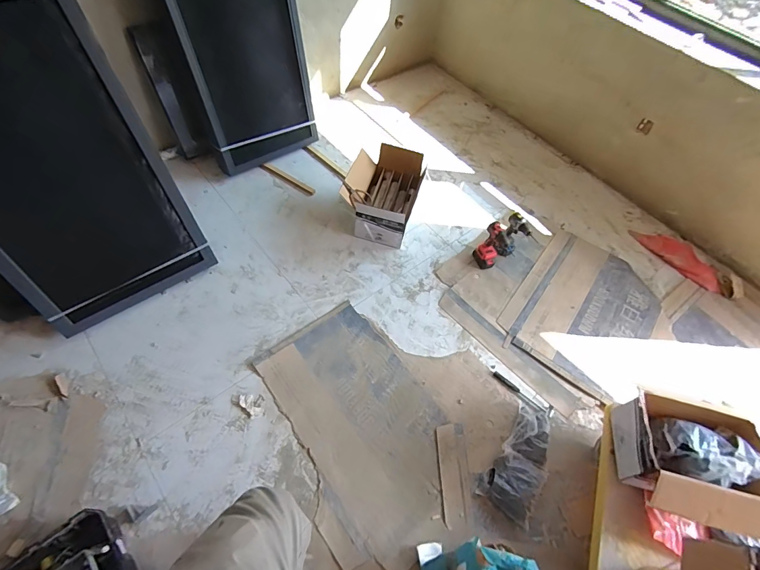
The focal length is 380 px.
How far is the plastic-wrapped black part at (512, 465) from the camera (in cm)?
140.4
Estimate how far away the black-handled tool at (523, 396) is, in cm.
157.0
